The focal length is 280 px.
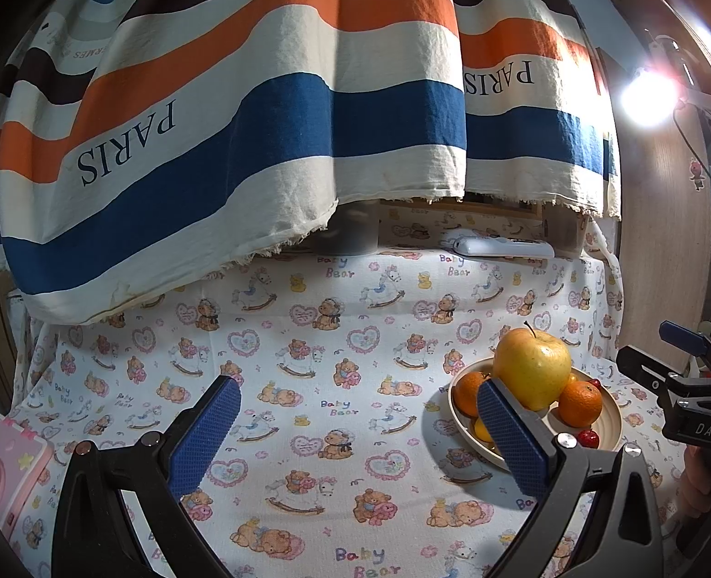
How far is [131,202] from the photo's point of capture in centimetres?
18.7

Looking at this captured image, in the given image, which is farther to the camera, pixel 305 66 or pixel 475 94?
pixel 475 94

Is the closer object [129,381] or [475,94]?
[129,381]

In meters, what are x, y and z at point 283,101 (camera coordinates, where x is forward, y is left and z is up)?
(0.150, 0.047, 0.122)

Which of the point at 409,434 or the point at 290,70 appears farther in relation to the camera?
the point at 409,434

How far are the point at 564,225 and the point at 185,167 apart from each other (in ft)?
1.622

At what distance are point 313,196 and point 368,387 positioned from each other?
216 millimetres

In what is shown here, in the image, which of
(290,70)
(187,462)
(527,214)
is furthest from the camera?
(527,214)

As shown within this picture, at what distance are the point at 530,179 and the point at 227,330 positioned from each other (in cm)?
38.0

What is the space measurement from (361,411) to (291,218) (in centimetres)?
20.0

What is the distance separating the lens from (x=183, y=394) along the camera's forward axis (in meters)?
0.264

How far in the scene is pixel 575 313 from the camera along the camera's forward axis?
0.338 metres

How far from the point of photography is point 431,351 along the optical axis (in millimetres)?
323

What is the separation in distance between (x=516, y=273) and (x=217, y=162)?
34.5 cm

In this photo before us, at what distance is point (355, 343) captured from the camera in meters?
0.308

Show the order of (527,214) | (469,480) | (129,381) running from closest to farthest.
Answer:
(469,480) < (129,381) < (527,214)

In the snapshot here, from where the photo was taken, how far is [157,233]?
0.637ft

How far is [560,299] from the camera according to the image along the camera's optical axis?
1.126 feet

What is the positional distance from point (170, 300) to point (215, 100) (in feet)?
0.684

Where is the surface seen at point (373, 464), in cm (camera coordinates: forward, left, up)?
(19.7, -1.4, -14.2)

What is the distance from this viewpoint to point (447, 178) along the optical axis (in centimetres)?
22.1

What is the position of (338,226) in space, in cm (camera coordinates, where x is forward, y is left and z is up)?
(28.9, 1.7, 6.5)

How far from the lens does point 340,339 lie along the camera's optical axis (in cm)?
30.4
